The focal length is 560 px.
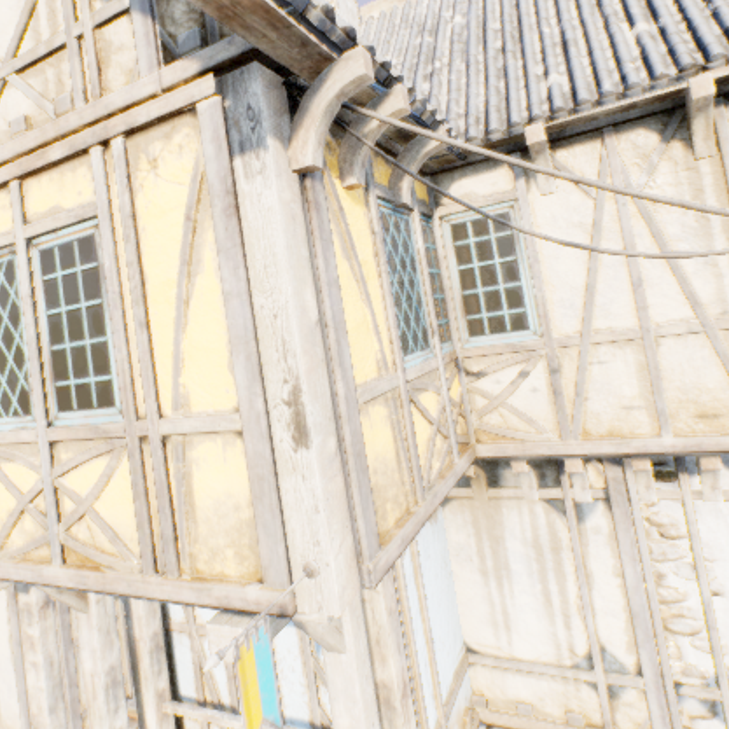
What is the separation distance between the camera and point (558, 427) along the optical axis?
18.3ft

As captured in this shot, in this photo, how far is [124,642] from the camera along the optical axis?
27.1ft

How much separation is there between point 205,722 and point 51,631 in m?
2.51

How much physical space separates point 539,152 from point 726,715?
536 centimetres

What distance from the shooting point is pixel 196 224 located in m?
3.13

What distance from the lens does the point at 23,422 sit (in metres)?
3.92

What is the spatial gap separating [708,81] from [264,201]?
3.67 metres

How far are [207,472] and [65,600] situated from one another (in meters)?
3.05

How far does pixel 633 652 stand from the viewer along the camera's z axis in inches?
244

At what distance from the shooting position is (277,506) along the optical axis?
3.11 m

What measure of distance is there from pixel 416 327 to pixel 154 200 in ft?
7.96

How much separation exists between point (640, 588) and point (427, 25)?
663 centimetres

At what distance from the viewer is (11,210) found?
375 centimetres

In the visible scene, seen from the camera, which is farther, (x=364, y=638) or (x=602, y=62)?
(x=602, y=62)

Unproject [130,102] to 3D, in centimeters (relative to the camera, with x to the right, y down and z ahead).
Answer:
(-142, -159, 308)

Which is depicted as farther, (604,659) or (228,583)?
(604,659)

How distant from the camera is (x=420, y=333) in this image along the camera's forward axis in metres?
4.87

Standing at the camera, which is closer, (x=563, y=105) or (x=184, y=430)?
(x=184, y=430)

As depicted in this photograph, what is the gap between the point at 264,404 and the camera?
308 centimetres

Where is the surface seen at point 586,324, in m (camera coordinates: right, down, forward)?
(1.98, -0.40, 5.31)

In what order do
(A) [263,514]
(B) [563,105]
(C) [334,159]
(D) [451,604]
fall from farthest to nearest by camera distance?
1. (D) [451,604]
2. (B) [563,105]
3. (C) [334,159]
4. (A) [263,514]

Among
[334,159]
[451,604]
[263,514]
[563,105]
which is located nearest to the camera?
[263,514]

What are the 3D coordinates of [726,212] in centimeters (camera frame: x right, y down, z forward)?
(171, -75, 280)
